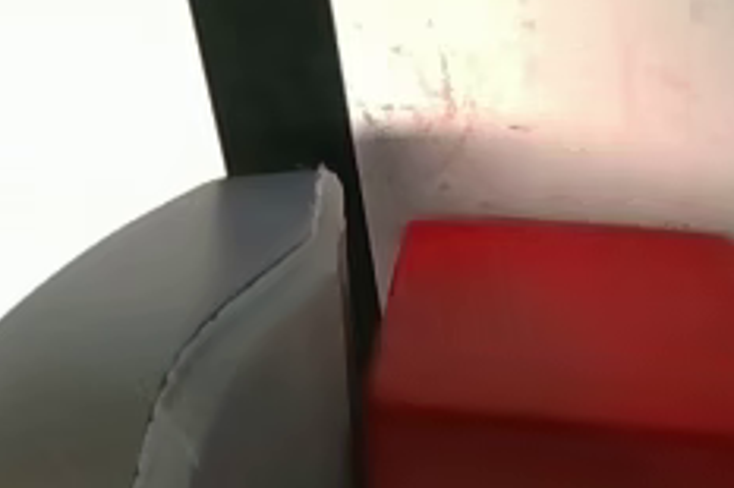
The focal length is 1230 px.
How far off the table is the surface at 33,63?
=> 0.0cm.
